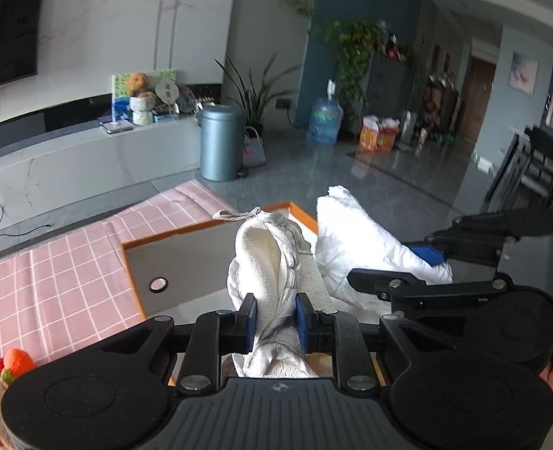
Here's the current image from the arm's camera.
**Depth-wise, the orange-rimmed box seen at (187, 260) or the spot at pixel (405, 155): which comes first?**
Of the orange-rimmed box seen at (187, 260) and the spot at pixel (405, 155), the camera is closer to the orange-rimmed box seen at (187, 260).

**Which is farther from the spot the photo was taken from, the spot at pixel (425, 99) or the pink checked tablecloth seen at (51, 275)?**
Seen from the camera, of the spot at pixel (425, 99) and the pink checked tablecloth seen at (51, 275) the further one is the spot at pixel (425, 99).

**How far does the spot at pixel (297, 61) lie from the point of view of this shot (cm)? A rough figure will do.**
The range from the camera to the spot at pixel (297, 61) is 202 centimeters.

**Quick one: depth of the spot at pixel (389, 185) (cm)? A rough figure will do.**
The depth of the spot at pixel (389, 185) is 183 centimeters.

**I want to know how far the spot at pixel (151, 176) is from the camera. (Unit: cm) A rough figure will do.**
The depth of the spot at pixel (151, 176) is 145 centimeters.

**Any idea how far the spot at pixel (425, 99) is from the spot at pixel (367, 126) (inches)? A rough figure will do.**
In the real scene, the spot at pixel (425, 99) and the spot at pixel (367, 126) are separated by 100 inches, point to point.

